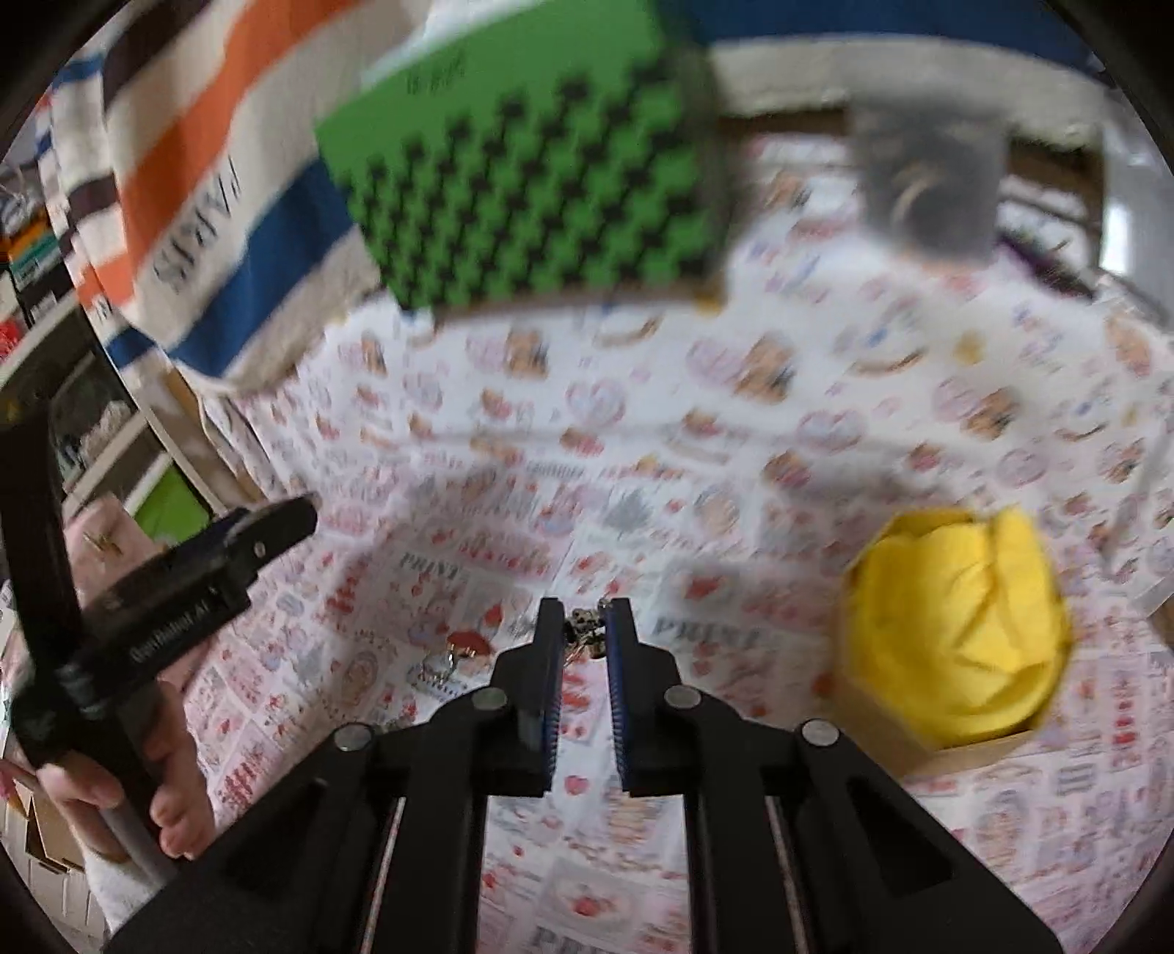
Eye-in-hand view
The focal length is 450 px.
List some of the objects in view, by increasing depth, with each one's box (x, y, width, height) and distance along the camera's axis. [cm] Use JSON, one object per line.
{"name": "cardboard box", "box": [831, 515, 225, 264], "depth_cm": 13.0}
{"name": "silver ring", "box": [419, 649, 39, 37], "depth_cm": 22.4}

